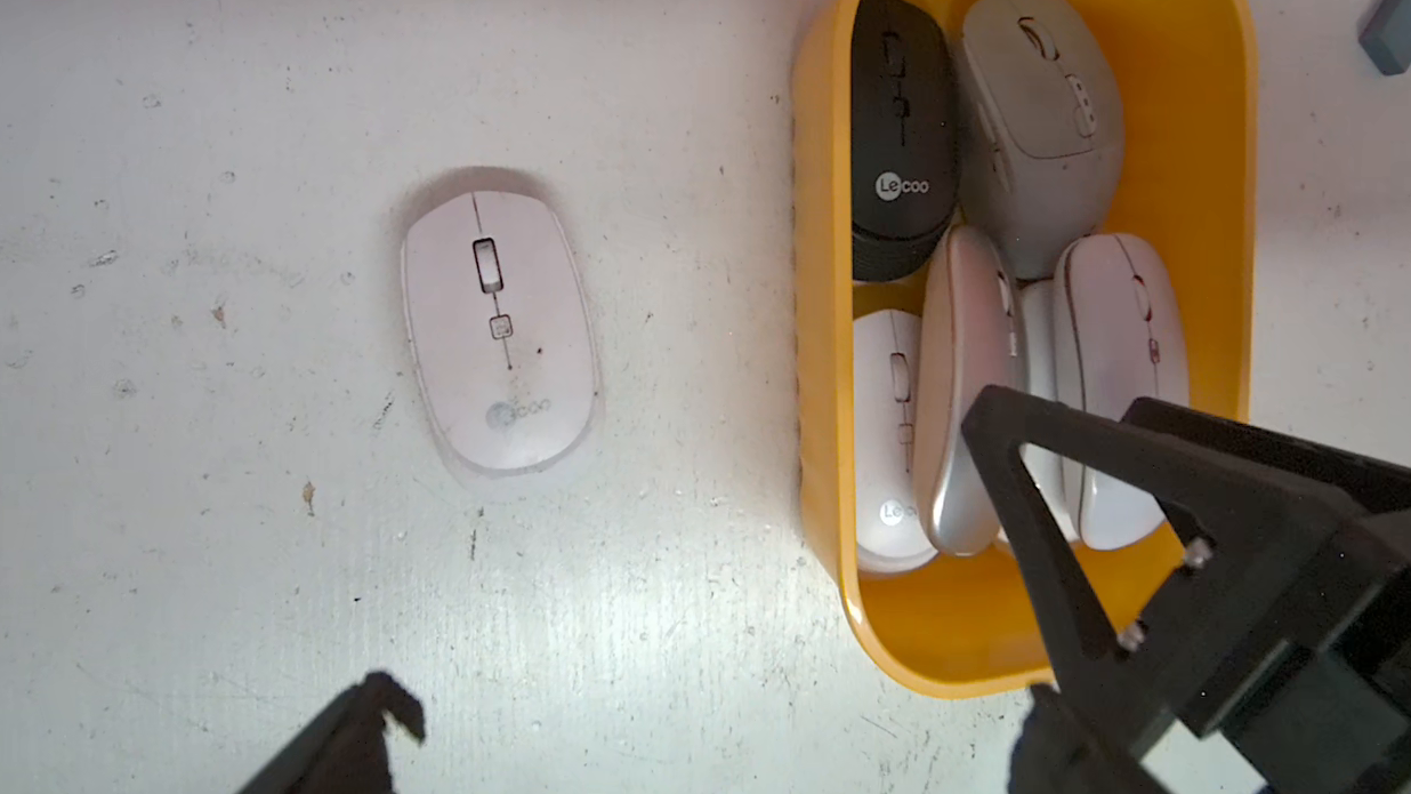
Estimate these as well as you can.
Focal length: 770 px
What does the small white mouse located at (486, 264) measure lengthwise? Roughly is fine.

4 inches.

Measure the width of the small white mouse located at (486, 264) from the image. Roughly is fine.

2 inches.

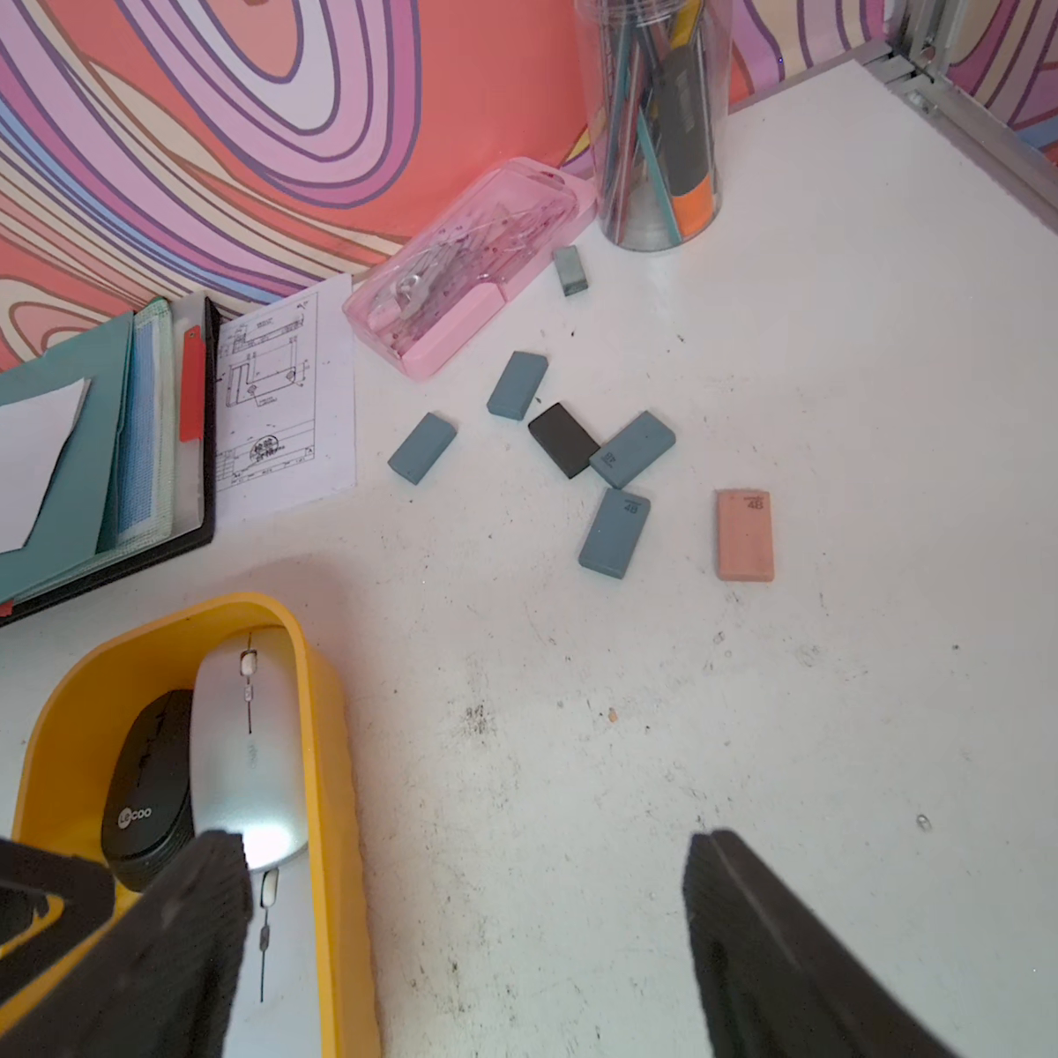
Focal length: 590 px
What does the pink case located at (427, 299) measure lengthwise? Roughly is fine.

8 inches.

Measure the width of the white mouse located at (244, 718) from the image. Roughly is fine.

2 inches.

